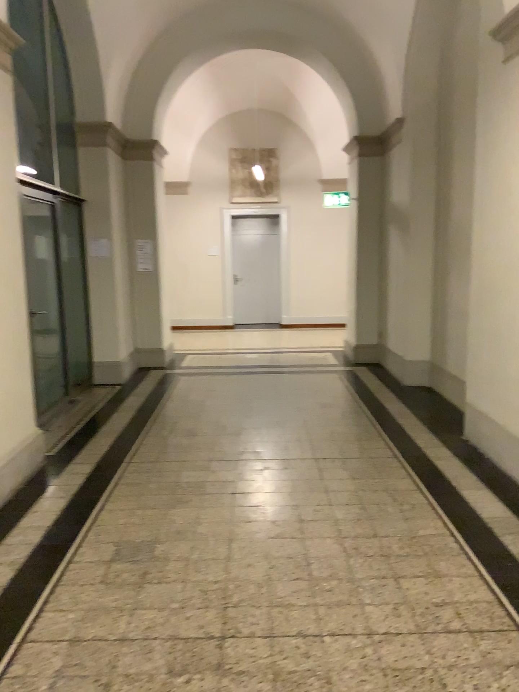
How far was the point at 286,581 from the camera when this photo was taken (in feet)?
8.90

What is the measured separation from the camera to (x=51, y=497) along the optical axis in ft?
12.2

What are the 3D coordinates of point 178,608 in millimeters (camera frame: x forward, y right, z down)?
(2521, -351, 1185)

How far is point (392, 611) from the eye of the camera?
2477 mm

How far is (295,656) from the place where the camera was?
7.24 feet

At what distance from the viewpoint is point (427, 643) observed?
7.46ft

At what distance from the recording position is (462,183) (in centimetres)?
463

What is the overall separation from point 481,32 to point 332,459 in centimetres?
339

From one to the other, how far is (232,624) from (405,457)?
225cm

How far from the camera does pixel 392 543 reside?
9.99 feet

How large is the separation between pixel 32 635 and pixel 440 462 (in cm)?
287

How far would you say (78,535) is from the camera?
315 cm

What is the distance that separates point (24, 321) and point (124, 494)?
134cm

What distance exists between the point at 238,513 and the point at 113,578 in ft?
2.90

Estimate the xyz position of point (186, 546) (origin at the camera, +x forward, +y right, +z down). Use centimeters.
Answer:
(305, -38, 110)

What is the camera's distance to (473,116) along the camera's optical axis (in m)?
4.42

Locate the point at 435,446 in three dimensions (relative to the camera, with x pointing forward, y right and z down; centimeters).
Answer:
(447, 138, 84)

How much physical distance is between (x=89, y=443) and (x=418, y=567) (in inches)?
115
